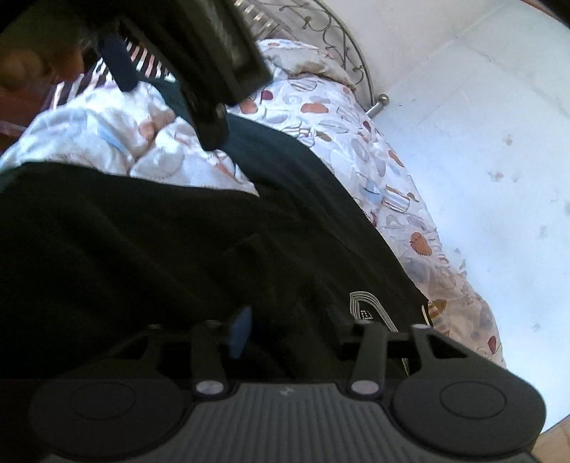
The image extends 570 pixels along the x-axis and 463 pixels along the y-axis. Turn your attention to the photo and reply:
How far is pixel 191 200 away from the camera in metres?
0.212

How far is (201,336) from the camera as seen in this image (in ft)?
0.267

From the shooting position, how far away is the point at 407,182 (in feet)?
2.073

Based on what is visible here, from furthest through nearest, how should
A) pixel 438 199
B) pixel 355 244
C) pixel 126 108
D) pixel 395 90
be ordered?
1. pixel 395 90
2. pixel 438 199
3. pixel 355 244
4. pixel 126 108

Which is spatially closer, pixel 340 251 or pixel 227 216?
pixel 227 216

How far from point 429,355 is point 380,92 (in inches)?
77.23

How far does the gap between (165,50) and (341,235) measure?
1.055 feet

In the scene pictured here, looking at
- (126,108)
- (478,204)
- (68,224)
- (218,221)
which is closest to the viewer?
(68,224)

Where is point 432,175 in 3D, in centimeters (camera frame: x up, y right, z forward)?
(41.8, 83.9, 133.2)

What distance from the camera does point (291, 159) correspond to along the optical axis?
0.393 metres

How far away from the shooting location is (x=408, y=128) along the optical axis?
57.68 inches

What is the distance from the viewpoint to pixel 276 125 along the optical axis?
0.468 metres

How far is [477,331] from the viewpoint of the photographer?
44.3 centimetres

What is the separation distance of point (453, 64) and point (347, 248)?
1.889 m

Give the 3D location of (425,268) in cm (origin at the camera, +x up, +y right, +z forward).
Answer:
(-4.0, 26.5, 46.1)

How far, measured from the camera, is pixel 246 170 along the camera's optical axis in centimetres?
33.9

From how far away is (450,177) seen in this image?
1.256 metres

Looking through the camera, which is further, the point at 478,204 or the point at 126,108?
the point at 478,204

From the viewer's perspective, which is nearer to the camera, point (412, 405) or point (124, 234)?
point (412, 405)

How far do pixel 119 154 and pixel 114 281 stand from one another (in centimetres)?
16.7

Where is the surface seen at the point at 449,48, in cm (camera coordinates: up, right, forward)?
(146.6, 119.1, 124.6)

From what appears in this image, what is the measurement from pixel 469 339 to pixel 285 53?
0.862 metres

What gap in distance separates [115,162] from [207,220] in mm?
119
